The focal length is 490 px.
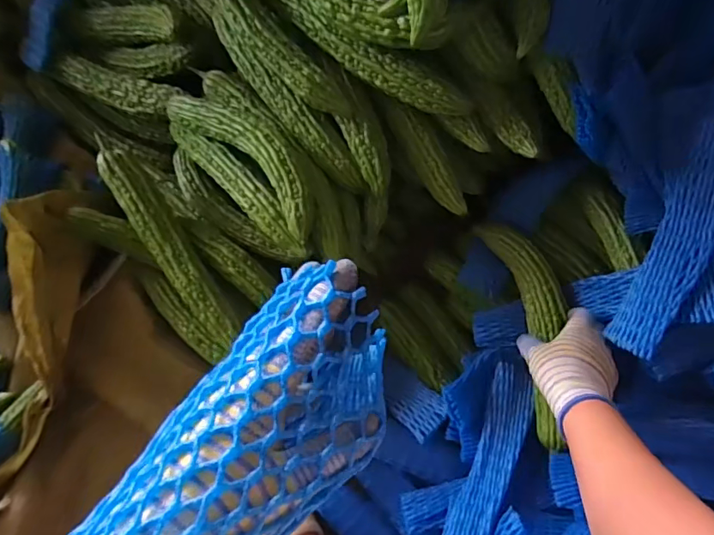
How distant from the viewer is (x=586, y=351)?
1.562 ft

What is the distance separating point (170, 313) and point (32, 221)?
0.602 ft

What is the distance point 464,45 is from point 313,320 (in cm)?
37.4

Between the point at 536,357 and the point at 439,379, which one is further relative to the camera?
the point at 439,379

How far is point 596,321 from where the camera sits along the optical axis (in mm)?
528

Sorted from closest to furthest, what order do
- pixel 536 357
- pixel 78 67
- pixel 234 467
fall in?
pixel 234 467 < pixel 536 357 < pixel 78 67

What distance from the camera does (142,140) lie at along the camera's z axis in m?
0.79

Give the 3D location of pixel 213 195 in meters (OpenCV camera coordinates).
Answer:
(-0.188, -0.096, 0.660)

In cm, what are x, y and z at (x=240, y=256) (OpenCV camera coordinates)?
(-14.3, -1.4, 62.3)

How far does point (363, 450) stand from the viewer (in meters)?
0.25

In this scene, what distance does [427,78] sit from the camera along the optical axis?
50.2cm

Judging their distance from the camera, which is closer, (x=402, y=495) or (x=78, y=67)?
(x=402, y=495)

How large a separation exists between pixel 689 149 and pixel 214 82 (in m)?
0.56

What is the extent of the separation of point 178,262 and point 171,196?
5.54 inches

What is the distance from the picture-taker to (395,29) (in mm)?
468

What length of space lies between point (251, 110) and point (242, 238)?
162 millimetres

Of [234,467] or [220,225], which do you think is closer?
[234,467]

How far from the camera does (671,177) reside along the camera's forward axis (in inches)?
18.86

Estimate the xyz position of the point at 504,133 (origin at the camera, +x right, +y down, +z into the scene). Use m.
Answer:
(0.161, -0.147, 0.525)

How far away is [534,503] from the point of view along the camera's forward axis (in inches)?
21.49

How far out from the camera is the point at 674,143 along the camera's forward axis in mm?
470

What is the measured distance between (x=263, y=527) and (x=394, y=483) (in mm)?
433

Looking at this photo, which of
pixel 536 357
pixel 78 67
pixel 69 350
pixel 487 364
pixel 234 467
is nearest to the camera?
pixel 234 467
